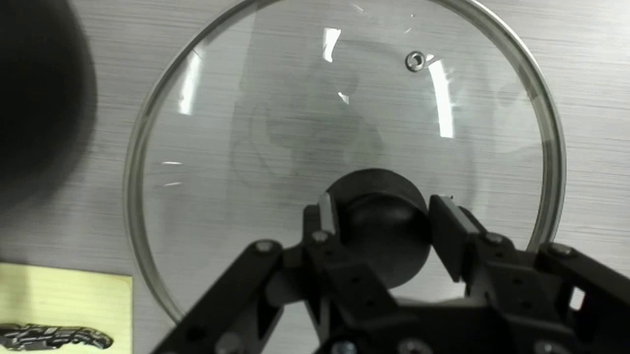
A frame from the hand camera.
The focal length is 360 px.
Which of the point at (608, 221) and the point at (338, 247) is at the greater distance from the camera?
The point at (608, 221)
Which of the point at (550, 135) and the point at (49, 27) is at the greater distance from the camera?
The point at (49, 27)
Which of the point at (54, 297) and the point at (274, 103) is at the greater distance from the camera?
The point at (54, 297)
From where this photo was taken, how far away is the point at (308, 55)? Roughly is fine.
~10 in
